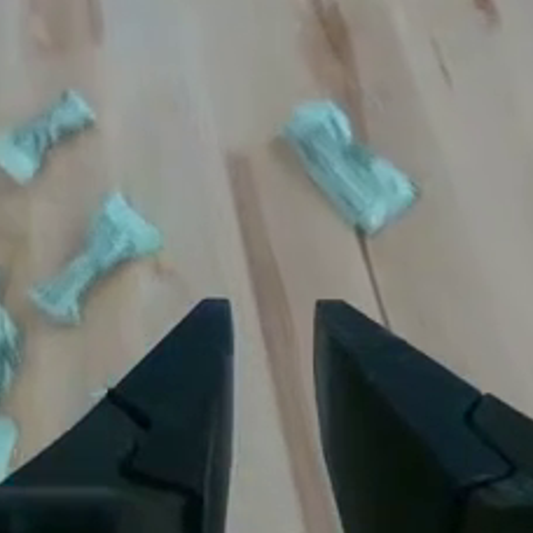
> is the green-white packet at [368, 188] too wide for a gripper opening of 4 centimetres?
No
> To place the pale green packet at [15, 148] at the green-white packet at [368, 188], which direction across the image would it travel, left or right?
right
